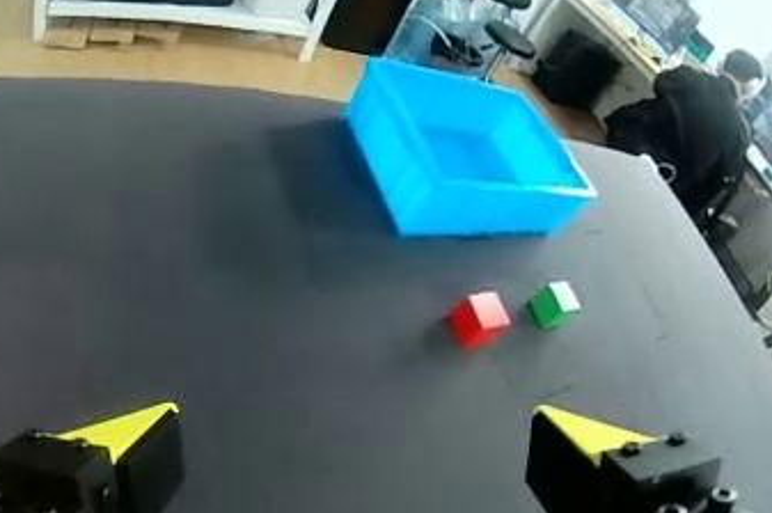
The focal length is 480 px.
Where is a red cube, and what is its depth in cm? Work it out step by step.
Position in the image: (477, 319)
Opposite edges: (454, 332), (503, 307)
Apparent span = √((503 - 454)² + (332 - 307)²) = 55 px
Physical span ≈ 4.2 cm
Depth = focal length × physical span / apparent span = 480 × 4.2 / 55 = 36.7 cm
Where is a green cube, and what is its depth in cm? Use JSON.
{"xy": [557, 303], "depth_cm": 39.3}
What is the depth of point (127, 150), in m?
0.34
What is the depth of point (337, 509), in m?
0.24
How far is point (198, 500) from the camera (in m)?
0.22
